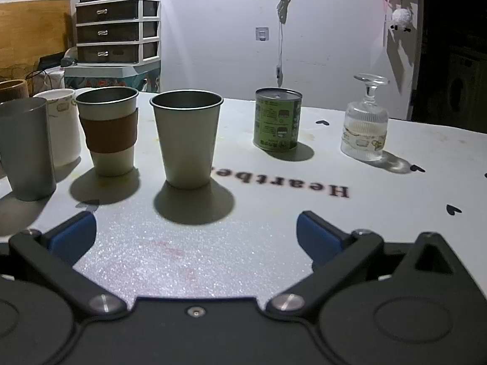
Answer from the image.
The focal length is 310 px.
In the photo, the white paper cup seen at (186,115) appears, relative to the green can seen at (276,106), more to the left.
Carrying the brown cup seen at (7,91) to the green can seen at (276,106) means a horizontal move to the right in the frame.
